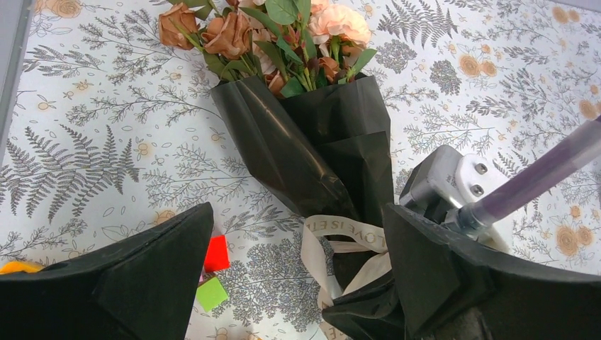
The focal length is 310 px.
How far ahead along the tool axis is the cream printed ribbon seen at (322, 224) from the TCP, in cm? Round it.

7 centimetres

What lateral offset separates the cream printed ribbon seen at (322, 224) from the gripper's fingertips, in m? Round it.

0.02 metres right

